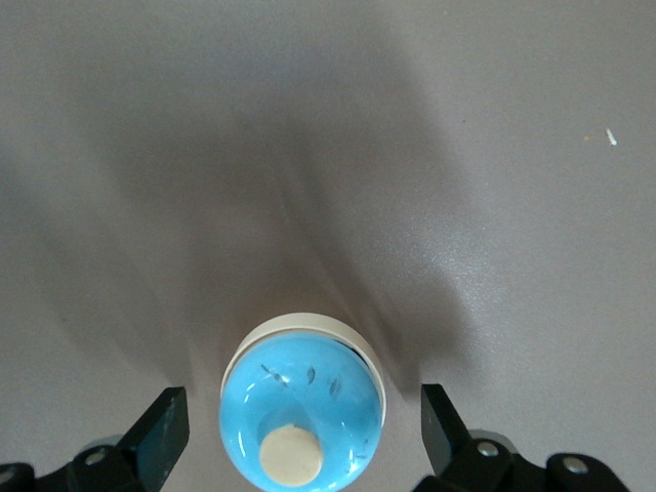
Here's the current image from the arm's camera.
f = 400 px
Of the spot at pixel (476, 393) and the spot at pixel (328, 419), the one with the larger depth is the spot at pixel (476, 393).
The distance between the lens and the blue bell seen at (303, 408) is 12.2 cm.
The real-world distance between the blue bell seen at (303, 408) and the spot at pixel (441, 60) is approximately 12.4 cm.
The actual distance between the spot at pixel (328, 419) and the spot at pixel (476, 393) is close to 6.7 cm.
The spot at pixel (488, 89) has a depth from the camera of 13.8 cm.
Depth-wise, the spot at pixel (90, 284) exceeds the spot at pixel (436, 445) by 2.8 cm.
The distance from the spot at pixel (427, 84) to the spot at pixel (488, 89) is 2.1 cm.
